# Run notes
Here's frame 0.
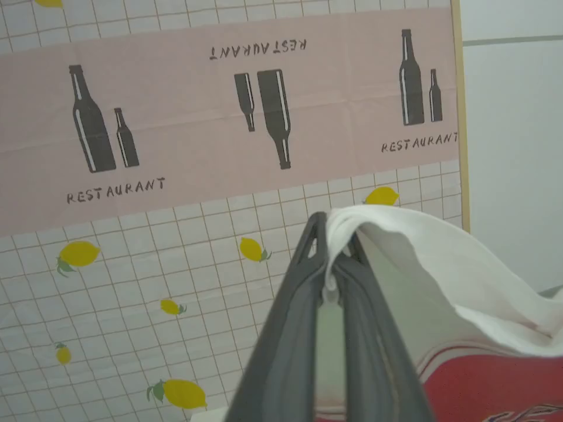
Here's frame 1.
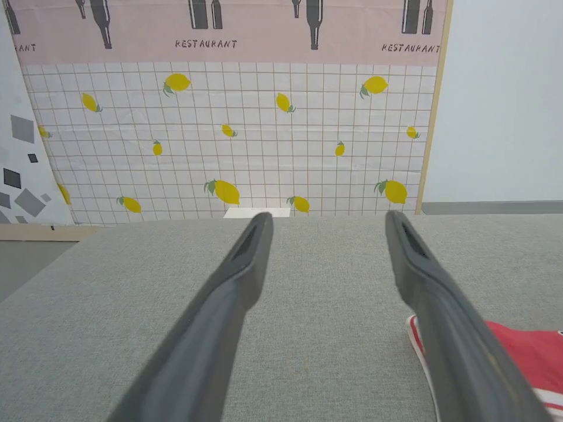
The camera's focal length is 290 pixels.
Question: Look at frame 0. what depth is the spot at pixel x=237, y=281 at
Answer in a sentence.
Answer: It's roughly 601 mm from the lens.

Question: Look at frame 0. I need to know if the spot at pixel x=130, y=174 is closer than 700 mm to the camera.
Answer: Yes

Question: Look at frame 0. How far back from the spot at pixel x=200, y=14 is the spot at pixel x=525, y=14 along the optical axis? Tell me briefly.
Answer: 150 mm, approximately.

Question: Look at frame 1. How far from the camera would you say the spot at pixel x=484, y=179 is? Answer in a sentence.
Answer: The camera is 1098 mm from the spot at pixel x=484, y=179.

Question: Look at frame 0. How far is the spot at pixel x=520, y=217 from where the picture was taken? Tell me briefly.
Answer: About 785 mm from the camera.

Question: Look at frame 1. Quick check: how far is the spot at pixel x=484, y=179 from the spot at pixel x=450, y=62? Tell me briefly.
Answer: Around 506 mm.

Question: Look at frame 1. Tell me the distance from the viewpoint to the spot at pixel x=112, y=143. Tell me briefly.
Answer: Approximately 985 mm.

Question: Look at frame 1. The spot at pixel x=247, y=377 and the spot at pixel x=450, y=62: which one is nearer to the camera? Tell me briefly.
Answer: The spot at pixel x=247, y=377, it seems.

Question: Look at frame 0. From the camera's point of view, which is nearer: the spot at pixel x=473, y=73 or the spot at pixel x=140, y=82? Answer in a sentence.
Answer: The spot at pixel x=140, y=82 is the nearer one.

